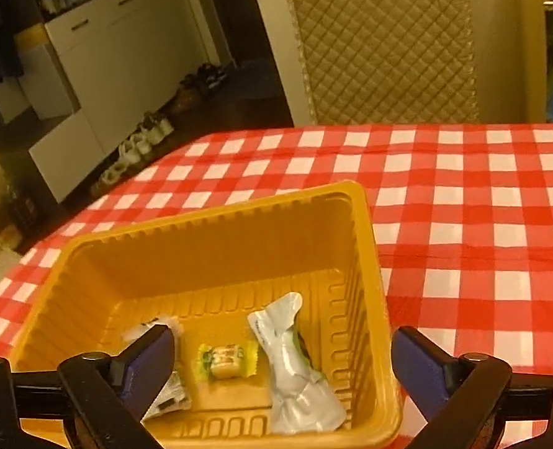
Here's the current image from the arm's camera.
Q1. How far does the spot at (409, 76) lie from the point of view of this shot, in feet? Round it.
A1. Around 3 feet

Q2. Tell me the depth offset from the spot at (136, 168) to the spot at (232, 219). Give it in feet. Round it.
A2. Around -7 feet

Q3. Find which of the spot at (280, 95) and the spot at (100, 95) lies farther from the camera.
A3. The spot at (280, 95)

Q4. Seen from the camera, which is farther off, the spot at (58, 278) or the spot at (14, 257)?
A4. The spot at (14, 257)

